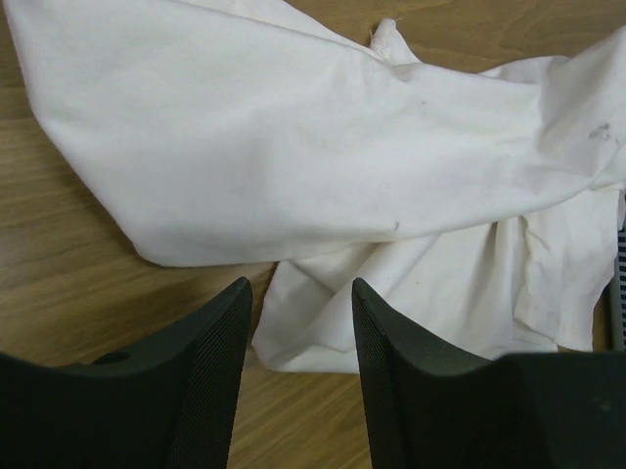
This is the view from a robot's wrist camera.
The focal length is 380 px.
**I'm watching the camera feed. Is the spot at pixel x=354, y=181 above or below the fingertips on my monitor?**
above

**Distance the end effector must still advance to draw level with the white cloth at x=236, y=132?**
approx. 5 centimeters

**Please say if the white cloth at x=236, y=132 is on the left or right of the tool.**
left

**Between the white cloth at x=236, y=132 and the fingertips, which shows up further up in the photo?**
the white cloth at x=236, y=132

